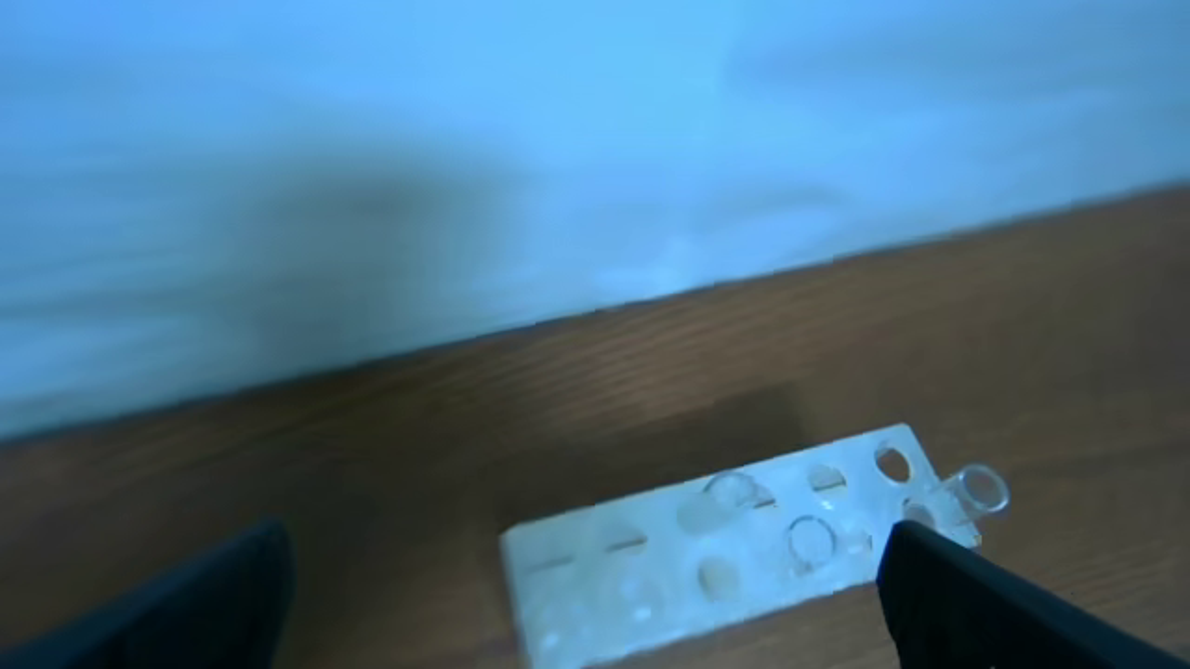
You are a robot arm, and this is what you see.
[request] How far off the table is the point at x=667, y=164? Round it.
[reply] 11cm
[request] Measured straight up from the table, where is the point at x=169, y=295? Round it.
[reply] 9cm
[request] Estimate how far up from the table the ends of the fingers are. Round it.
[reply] 23cm
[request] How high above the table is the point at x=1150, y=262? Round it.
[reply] 0cm
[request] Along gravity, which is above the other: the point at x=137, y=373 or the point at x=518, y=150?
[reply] the point at x=518, y=150
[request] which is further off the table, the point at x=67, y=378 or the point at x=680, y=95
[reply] the point at x=680, y=95
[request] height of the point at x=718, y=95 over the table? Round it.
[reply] 15cm
